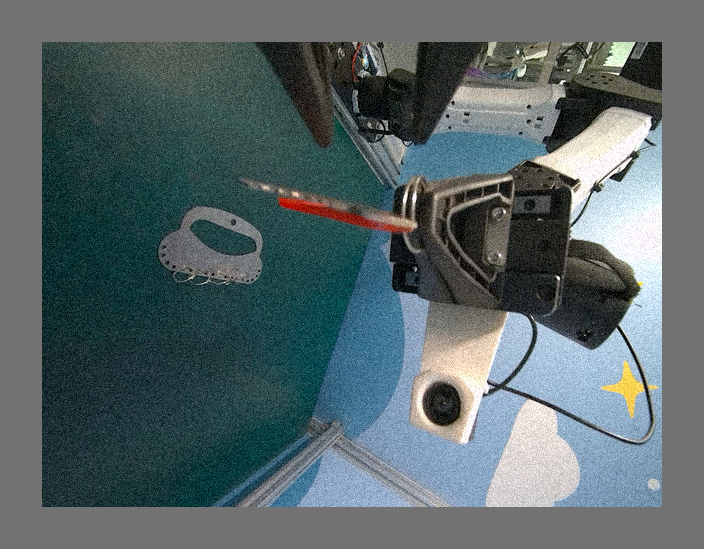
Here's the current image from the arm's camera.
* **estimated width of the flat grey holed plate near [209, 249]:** 92 mm
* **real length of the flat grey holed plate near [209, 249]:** 135 mm
